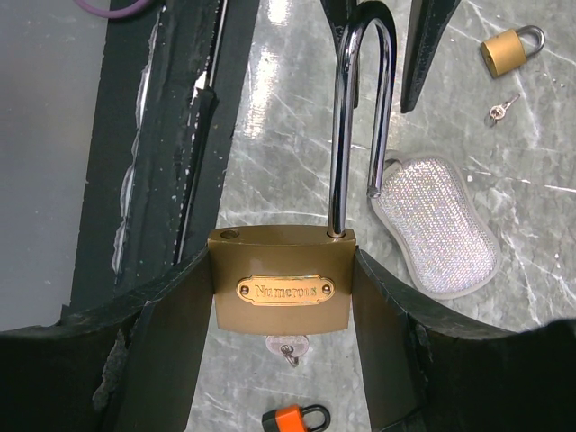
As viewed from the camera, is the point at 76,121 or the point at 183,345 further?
the point at 76,121

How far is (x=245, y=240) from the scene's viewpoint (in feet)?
0.44

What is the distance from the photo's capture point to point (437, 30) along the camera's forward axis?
0.390ft

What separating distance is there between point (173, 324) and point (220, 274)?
0.04 m

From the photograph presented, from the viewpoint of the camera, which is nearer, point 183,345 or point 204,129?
point 183,345

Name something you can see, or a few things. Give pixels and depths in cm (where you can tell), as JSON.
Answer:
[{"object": "large brass padlock", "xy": [282, 279], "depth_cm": 13.7}, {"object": "key", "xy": [288, 346]}, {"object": "small brass padlock", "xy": [508, 49], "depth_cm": 34.2}]

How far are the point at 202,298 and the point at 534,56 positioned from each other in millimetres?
404

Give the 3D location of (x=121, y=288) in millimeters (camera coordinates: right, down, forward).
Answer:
(-197, 85, 403)

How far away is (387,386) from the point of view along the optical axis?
0.08m

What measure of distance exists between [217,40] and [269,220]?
202mm

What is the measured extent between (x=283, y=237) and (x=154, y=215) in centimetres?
30.1

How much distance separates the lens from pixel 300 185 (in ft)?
1.25

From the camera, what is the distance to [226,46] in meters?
0.38

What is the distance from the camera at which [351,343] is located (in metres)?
0.39

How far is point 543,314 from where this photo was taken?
37.1 centimetres

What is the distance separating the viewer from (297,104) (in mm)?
376

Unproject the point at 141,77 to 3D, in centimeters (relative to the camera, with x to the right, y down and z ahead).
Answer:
(-16.6, -14.8, 38.2)

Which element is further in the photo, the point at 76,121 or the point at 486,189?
the point at 76,121
